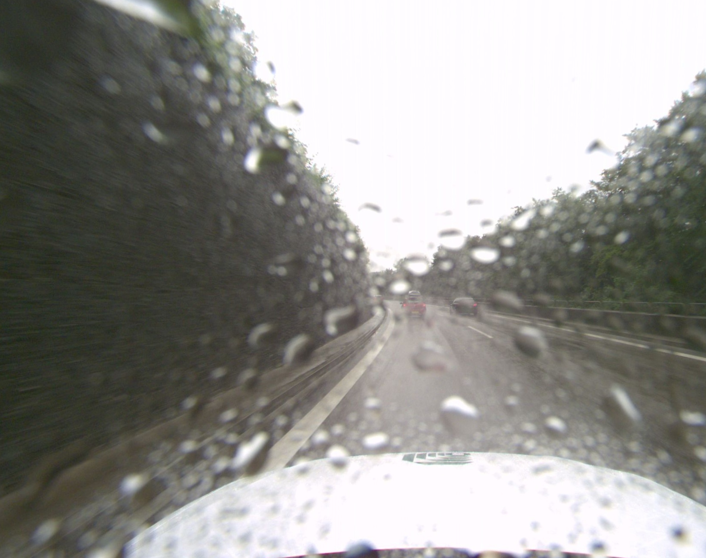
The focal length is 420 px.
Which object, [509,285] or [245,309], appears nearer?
[245,309]

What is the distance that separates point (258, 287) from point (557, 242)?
43.0 m

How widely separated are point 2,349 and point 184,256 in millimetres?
2922

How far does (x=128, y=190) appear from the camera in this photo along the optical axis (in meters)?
5.88

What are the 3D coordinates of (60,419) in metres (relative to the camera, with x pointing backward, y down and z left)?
(-4.00, 1.18, 2.39)

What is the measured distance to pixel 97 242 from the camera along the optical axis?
5.11 m

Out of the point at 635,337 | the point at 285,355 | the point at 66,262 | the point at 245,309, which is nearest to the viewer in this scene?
the point at 66,262

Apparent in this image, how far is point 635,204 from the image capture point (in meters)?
30.7

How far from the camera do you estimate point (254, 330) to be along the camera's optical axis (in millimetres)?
8110

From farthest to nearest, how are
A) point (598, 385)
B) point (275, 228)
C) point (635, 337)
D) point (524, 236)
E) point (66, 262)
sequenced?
point (524, 236) → point (635, 337) → point (275, 228) → point (598, 385) → point (66, 262)

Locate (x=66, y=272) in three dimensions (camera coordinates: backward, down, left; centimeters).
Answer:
(-458, -4, 266)

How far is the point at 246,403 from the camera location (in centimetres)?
599

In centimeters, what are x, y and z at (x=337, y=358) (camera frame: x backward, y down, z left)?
(-1007, 188, 30)

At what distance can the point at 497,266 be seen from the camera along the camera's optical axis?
229ft

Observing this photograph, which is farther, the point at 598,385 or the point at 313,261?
the point at 313,261

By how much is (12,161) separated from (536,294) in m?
53.1

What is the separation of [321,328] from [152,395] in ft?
24.1

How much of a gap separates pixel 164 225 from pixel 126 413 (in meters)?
2.71

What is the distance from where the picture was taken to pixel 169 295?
5.90m

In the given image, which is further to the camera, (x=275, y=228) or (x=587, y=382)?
(x=275, y=228)

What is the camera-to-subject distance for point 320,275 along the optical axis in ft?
48.1

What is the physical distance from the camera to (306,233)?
1441cm

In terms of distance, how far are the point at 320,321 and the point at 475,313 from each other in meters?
22.4
